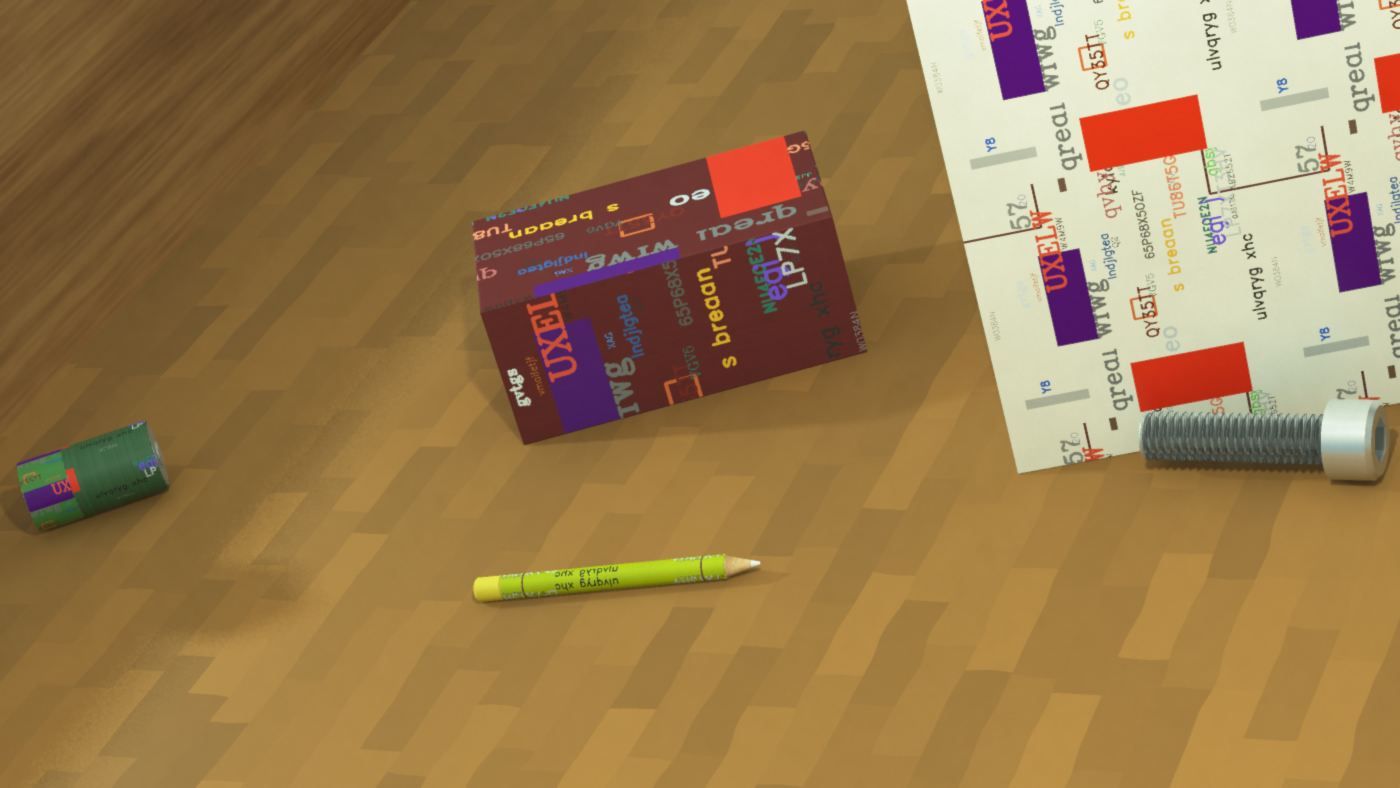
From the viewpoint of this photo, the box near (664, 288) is 135 cm away.
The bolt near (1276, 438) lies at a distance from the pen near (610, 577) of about 27 cm.
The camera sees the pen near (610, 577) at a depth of 127 cm.
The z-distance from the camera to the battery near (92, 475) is 141 cm.
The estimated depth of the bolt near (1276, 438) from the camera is 121 cm.
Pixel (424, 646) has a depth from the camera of 127 cm.
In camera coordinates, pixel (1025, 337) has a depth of 124 cm.
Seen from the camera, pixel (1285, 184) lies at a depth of 120 cm.
